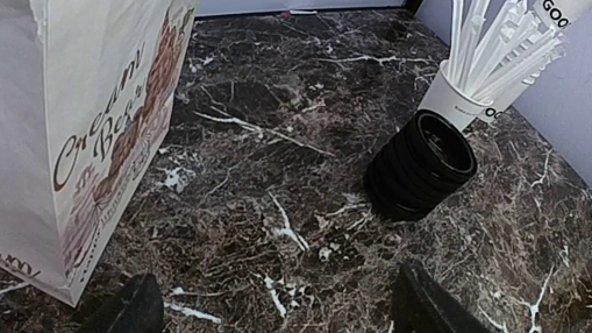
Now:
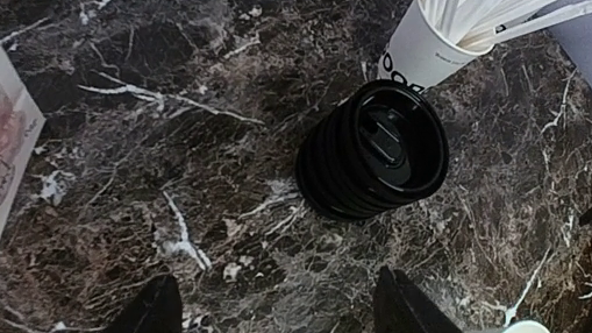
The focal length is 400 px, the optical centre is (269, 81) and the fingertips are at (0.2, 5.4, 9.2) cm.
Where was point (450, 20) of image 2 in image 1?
[465, 80]
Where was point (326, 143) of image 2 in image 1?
[396, 148]
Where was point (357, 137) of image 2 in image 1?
[423, 137]
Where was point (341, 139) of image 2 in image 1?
[410, 141]
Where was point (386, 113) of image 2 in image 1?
[430, 136]
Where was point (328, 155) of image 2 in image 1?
[400, 155]
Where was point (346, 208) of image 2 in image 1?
[412, 200]
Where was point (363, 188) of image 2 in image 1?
[430, 171]
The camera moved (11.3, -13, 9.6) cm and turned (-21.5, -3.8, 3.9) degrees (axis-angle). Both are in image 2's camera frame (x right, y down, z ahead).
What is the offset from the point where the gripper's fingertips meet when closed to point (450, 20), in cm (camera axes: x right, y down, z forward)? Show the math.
Match in image 1: (465, 80)
Lens distortion: large, but it has little effect on this depth
Corrected for the turn = (465, 80) rotated by (21.5, 3.8, -3.9) degrees = (512, -98)
Parallax in y = -98 - 20 = -118 px
Pixels from centre = -98 - 81 = -179 px
Depth = (focal length * move down - pixels from centre * move ahead) / parallax = (400 * (-13) - (-179) * 9.6) / (-118) = (-5200 - (-1718.4)) / (-118) = -3481.6 / (-118) = 29.5 cm
Right of the camera ~ 14.5 cm
Down from the camera ~ -4.9 cm
From the fingertips = (right, down, depth) - fingertips = (14.5, -4.9, 29.5) - (0.2, 5.4, 9.2) = (14.3, -10.3, 20.3) cm
If I closed now, would that point be between the fingertips? no
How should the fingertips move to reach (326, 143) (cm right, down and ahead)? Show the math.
Match in image 1: (396, 148)
Lens distortion: small
Corrected for the turn = (396, 148) rotated by (21.5, 3.8, -3.9) degrees = (427, -14)
Parallax in y = -14 - 143 = -157 px
Pixels from centre = -14 - 81 = -95 px
Depth = (focal length * move down - pixels from centre * move ahead) / parallax = (400 * (-13) - (-95) * 9.6) / (-157) = (-5200 - (-912)) / (-157) = -4288 / (-157) = 27.3 cm
Right of the camera = (x - centre x) * depth / focal length = (326 - 269) * 27.3 / 400 = 3.9 cm
Down from the camera = (y - centre y) * depth / focal length = (143 - 81) * 27.3 / 400 = 4.2 cm
From the fingertips = (right, down, depth) - fingertips = (3.9, 4.2, 27.3) - (0.2, 5.4, 9.2) = (3.7, -1.2, 18.1) cm
If I closed now, would that point be between the fingertips? no
